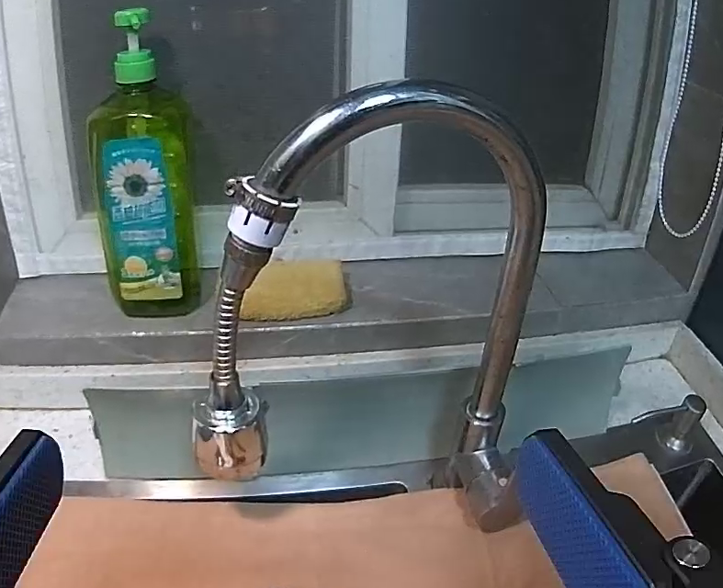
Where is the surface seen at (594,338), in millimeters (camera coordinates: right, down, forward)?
(273, 53, 618)

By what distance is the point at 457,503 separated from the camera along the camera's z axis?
0.431 metres

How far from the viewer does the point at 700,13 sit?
1.718ft

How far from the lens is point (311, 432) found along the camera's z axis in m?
0.470

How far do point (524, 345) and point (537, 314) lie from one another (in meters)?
0.036

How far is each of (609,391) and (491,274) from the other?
19.4 centimetres

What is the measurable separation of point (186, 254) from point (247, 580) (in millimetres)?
289

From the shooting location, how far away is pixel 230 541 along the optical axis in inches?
15.18

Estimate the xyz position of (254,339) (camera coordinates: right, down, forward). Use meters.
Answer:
(-0.100, 0.043, 0.522)

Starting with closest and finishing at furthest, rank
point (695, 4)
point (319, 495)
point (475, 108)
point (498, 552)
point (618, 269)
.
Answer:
1. point (475, 108)
2. point (498, 552)
3. point (319, 495)
4. point (695, 4)
5. point (618, 269)

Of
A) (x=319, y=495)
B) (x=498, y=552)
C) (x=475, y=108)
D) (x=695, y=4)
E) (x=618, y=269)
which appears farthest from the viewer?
(x=618, y=269)

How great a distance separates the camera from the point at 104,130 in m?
0.419

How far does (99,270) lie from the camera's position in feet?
1.886

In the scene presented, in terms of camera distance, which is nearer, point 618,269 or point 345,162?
point 345,162

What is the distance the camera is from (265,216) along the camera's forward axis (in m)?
0.268

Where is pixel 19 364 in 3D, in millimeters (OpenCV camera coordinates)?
(-341, 75, 492)

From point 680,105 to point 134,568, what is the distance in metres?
0.753

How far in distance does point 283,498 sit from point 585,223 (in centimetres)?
52.2

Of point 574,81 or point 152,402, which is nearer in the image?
point 152,402

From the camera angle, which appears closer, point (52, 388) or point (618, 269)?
point (52, 388)

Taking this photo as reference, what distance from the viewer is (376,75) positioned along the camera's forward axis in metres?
0.541

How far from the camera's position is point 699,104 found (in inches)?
22.33

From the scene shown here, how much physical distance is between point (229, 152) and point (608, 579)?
21.49 inches
